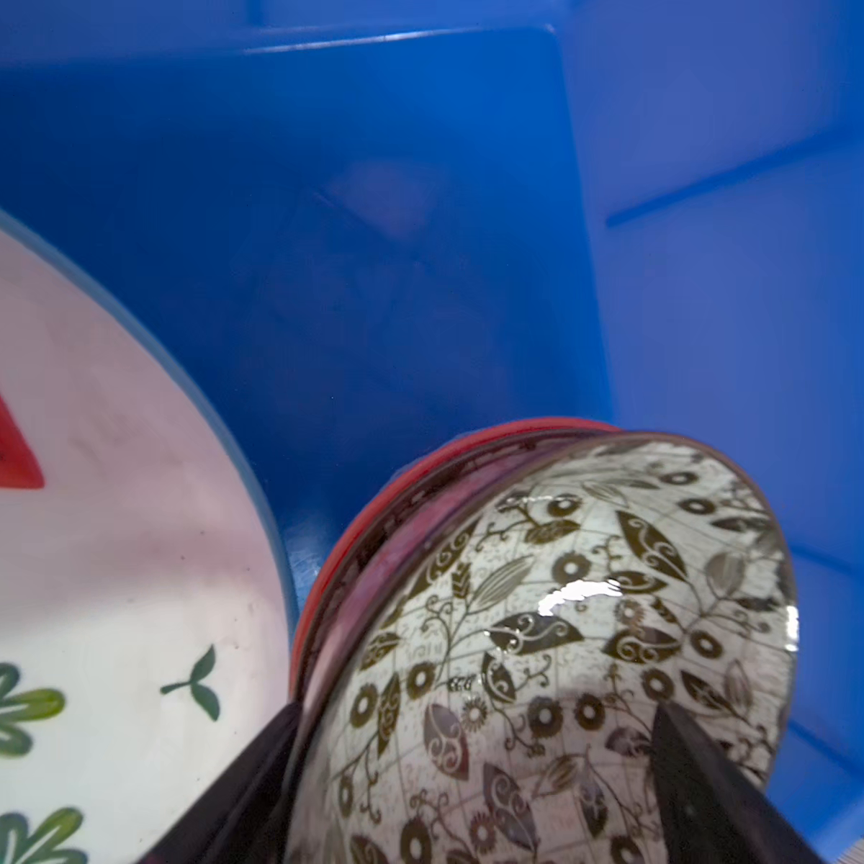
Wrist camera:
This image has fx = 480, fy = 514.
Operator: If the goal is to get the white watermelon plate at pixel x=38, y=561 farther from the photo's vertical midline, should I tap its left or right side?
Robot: Right
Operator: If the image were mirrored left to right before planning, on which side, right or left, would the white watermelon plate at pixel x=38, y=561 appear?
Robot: Right
